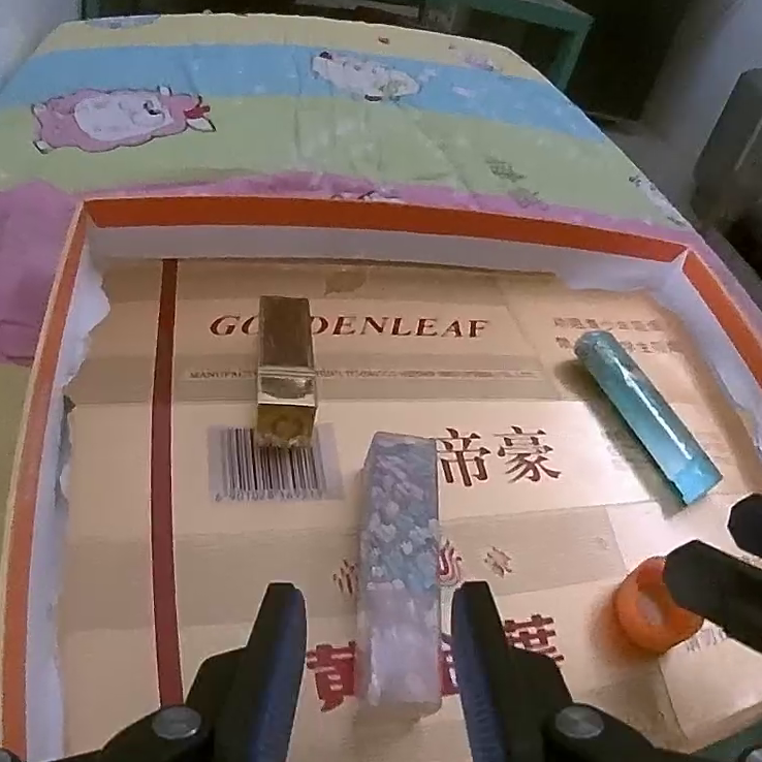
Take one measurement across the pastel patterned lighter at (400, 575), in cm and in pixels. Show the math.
True size ≈ 2.1 cm
Edge pixels: (359, 575), (439, 575)
Size in pixels = 439 − 359 = 80 px
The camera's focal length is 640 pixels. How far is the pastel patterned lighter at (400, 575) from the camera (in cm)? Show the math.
Depth = focal length × true size / size in pixels = 640 × 2.1 / 80 = 16.8 cm
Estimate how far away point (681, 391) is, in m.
0.27
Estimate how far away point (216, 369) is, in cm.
21.6
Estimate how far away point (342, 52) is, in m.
0.48
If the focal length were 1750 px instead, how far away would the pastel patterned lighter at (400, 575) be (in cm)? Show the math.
Depth = focal length × true size / size in pixels = 1750 × 2.1 / 80 = 45.9 cm
